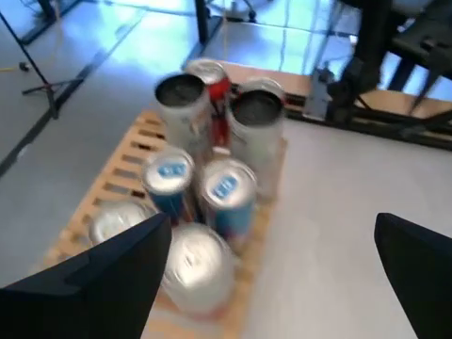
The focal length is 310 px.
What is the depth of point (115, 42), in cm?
231.0
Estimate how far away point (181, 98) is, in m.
0.312
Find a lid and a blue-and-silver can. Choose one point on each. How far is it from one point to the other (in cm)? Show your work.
Lid: at (169, 168), depth ≈ 28.5 cm
Blue-and-silver can: at (227, 189), depth ≈ 27.3 cm
Gap across the image ≈ 5.9 cm
Depth gap = 28.5 − 27.3 = 1.2 cm
Straight-line distance = √(gap across the image² + depth gap²) = √(5.9² + 1.2²) = 6.0 cm
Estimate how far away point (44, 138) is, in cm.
173.6
